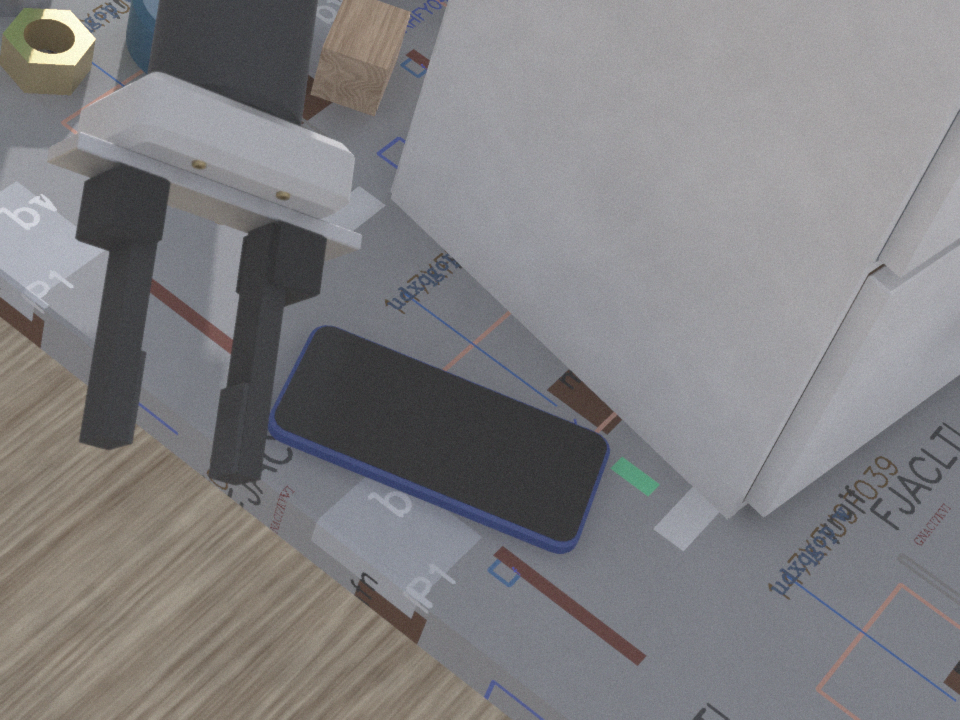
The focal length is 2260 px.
I'd like to know the distance between the nut at column 50, row 37 and the phone at column 440, row 438. Answer in centimetres. A rough figure will do.
Straight line: 29 centimeters.

I'd like to know the distance between the block at column 360, row 54 and the surface at column 589, row 447. Answer in centimetres. A rough figure will do.
Straight line: 24 centimeters.

I'd like to know the distance between the surface at column 645, row 270 and the surface at column 208, row 225. Answer in centimetres. A rough figure will do.
Straight line: 21 centimeters.

I'd like to know the distance between the surface at column 894, row 381 and the surface at column 149, row 22. Answer in centimetres. A rough figure will do.
Straight line: 40 centimeters.

I'd like to know the distance between the surface at column 708, row 18 and the surface at column 689, row 57. Answer in centimetres. A rough figure will do.
Straight line: 2 centimeters.

Range to the nut at column 50, row 37 in centimetres? A rough figure will do.
Close to 111 centimeters.

In this picture, how far from the camera is the block at column 360, row 54 in centimetres? A rough figure will do.
That's 112 centimeters.

the depth at the surface at column 708, row 18 in centimetres? A rough figure will do.
I'd estimate 90 centimeters.

